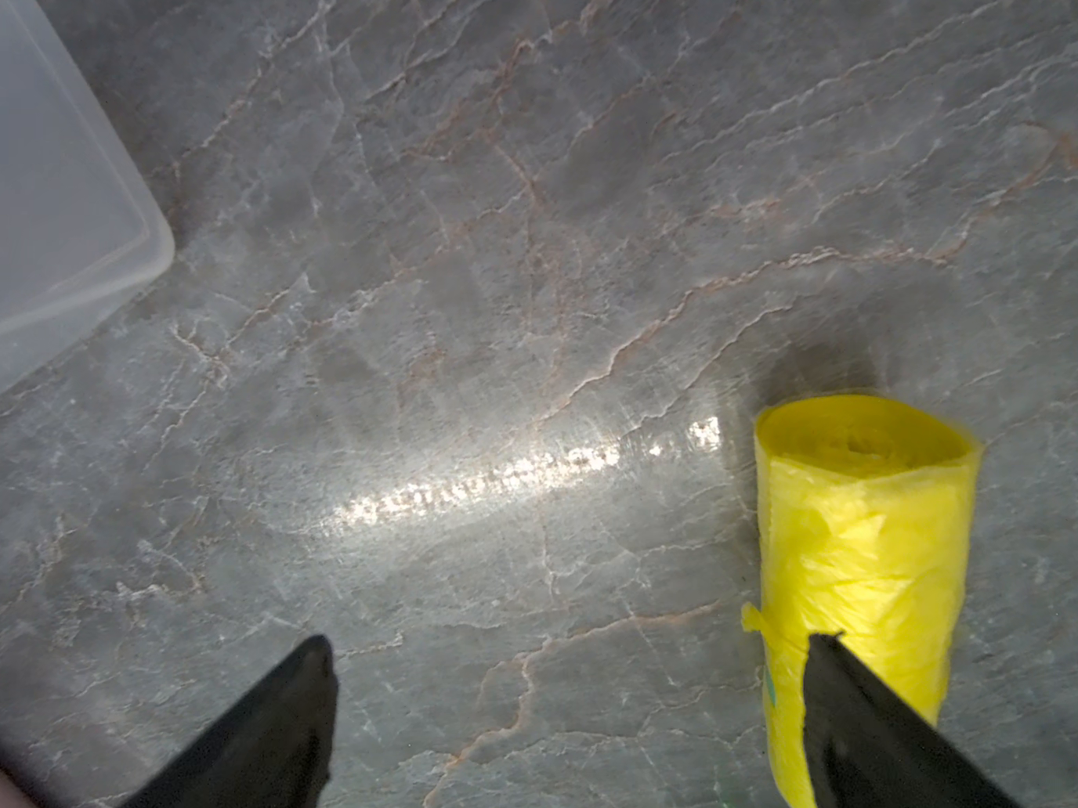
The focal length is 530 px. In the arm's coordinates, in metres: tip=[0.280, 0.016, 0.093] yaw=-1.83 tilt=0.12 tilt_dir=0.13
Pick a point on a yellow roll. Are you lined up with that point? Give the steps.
Yellow roll: pixel (866, 467)
Spot straight below the gripper: (578, 444)
Offset right in the picture ≈ 0.069 m
Offset up in the picture ≈ 0.018 m (measured in the arm's xy plane; from this camera angle, the point appears below the landing spot)
Picture right, in the arm's axes = (cos(yaw), sin(yaw)) = (cos(-1.83), sin(-1.83)) = (-0.256, -0.967)
Picture up, in the arm's axes = (-sin(yaw), cos(yaw)) = (0.967, -0.256)
Move = offset right × picture right + offset up × picture up = 0.069 × (-0.256, -0.967) + 0.018 × (0.967, -0.256) = (0.000, -0.071) m
New position = tip + move = (0.280, 0.016) + (0.000, -0.071) = (0.280, -0.055) m
Distance to move = √(0.000² + (-0.071)²) = 0.071 m
Lined up (within 0.02 m)? 0.071 ≥ 0.02, so no
